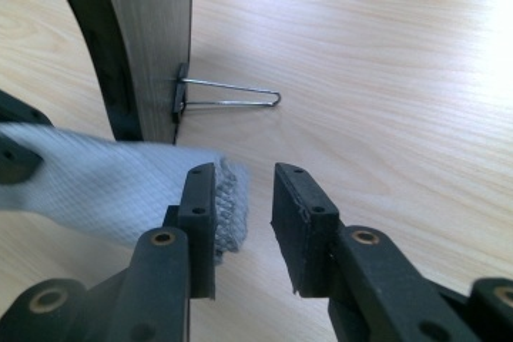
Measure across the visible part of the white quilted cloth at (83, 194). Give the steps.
True span ≈ 3.9 cm
Edges: (78, 229), (92, 138)
Span in the image = √((92 - 78)² + (229 - 138)²) = 92 px
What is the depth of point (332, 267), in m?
0.076
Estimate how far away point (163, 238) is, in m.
0.069
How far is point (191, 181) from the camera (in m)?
0.087
